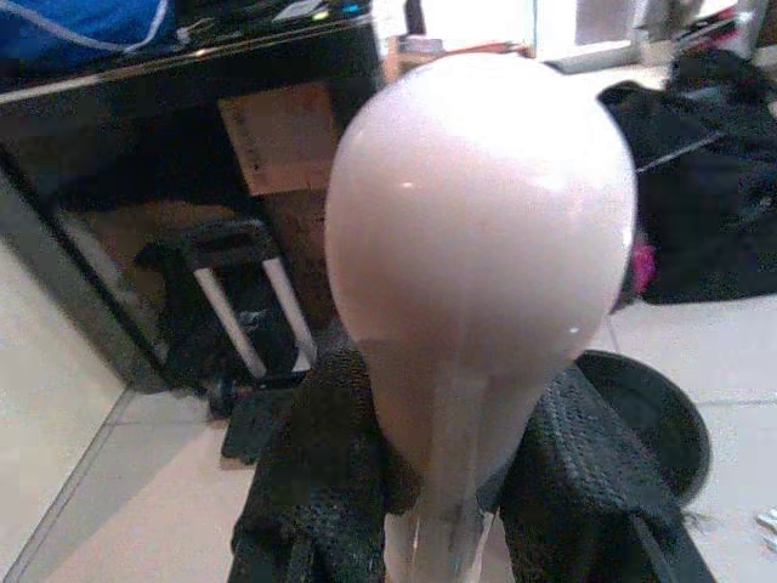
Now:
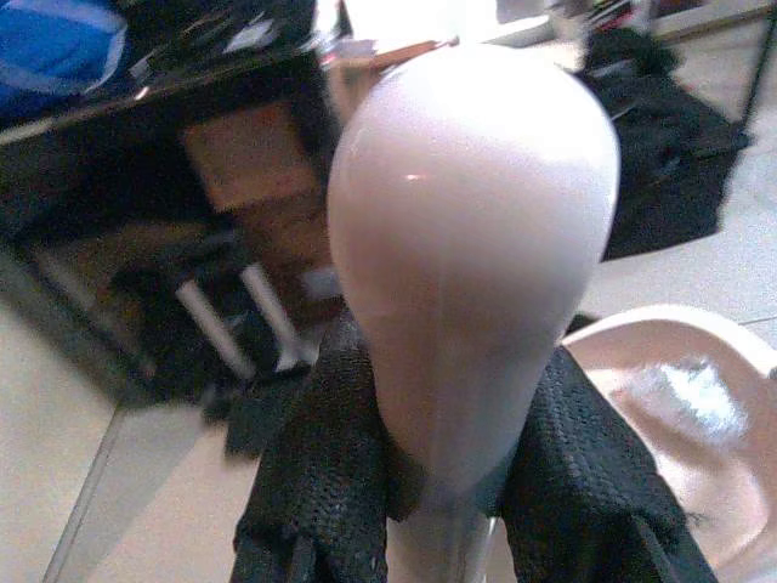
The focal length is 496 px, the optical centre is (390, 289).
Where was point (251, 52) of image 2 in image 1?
[301, 24]
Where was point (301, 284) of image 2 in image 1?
[328, 284]
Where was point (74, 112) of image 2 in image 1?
[113, 69]
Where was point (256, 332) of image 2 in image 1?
[273, 329]
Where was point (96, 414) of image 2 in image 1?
[103, 394]
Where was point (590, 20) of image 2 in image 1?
[679, 42]
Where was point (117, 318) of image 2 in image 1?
[137, 298]
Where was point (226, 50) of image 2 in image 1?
[276, 18]
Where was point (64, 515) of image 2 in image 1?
[53, 492]
